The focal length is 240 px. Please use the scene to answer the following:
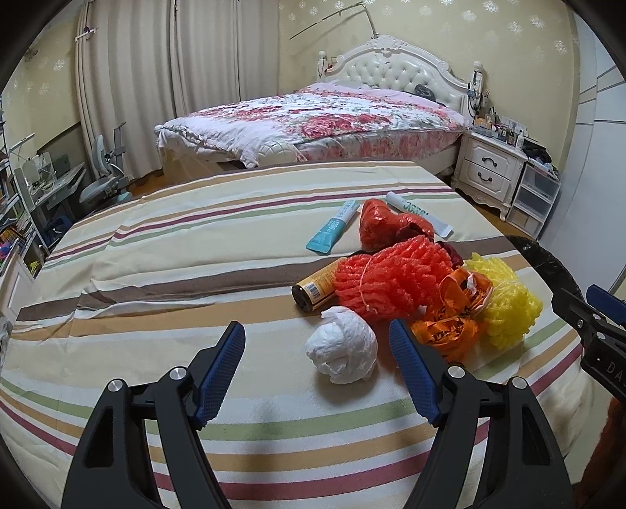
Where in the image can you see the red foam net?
[385,278]

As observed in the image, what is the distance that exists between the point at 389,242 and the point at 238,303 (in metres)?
0.137

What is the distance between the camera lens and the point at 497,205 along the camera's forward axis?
1.401 meters

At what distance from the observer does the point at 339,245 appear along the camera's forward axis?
23.6cm

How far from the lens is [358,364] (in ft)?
0.417

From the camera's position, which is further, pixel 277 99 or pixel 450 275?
pixel 277 99

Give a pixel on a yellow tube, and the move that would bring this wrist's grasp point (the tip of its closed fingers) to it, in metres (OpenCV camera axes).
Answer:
(315, 288), offset (0.000, -0.017, 0.041)

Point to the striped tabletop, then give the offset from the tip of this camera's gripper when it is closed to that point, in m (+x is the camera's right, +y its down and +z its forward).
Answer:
[157,251], offset (-0.187, -0.049, 0.107)

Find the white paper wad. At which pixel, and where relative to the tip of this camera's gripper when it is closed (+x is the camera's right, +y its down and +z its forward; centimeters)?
[342, 354], offset (1.4, 1.5, -0.8)

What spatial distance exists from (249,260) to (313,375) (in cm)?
12.5

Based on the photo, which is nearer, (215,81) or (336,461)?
(336,461)

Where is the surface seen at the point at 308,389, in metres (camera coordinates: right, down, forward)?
(-0.005, 0.080, 0.137)

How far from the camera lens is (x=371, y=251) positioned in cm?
21.8

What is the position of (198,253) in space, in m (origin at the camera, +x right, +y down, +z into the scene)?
(-0.125, -0.010, 0.233)

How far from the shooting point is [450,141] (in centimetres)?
125.0

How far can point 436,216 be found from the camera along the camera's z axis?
0.274m

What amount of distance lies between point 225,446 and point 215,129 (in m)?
0.861

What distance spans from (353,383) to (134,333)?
0.184 meters

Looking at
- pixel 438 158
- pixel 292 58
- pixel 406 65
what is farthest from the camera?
pixel 292 58

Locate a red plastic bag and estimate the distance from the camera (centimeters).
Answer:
[385, 227], 19.6 centimeters

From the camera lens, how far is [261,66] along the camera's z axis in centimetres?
220.3

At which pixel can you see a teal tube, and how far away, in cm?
[333, 229], 24.4 cm

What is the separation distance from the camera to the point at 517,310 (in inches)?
4.69
